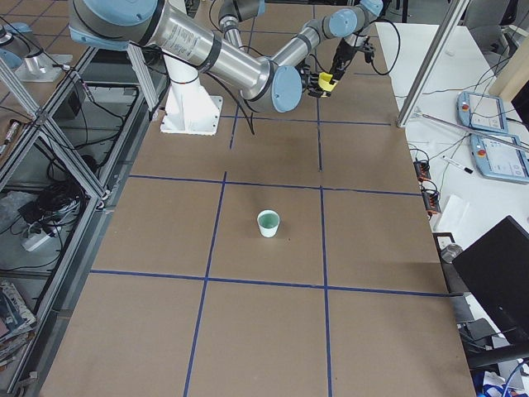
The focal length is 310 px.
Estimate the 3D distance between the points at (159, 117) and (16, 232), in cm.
133.3
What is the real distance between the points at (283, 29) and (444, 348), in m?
1.903
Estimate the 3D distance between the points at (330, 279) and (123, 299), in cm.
67.7
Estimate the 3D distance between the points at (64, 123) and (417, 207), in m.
2.649
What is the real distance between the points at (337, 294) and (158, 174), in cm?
84.7
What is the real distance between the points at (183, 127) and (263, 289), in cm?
82.1
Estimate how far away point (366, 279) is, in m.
1.026
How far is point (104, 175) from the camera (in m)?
2.180
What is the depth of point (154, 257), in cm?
106.6
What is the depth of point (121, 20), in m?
0.538
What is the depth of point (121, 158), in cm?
238.3
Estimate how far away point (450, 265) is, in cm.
104.6
